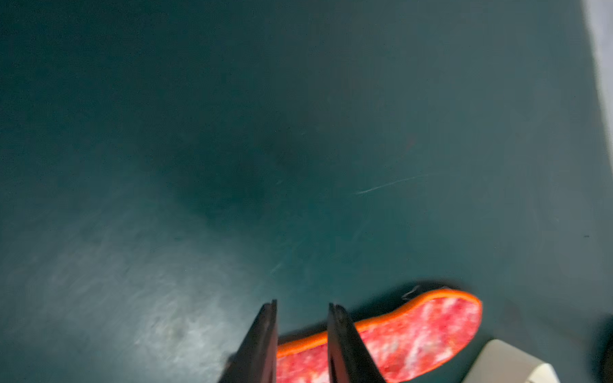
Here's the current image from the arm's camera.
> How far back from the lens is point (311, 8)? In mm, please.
129 mm.
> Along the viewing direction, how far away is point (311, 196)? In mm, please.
146 mm.
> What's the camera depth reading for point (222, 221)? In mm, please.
128 mm.
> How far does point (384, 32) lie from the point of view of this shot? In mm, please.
149 mm.
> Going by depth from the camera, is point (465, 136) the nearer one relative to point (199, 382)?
No.
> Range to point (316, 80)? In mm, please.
136 mm.
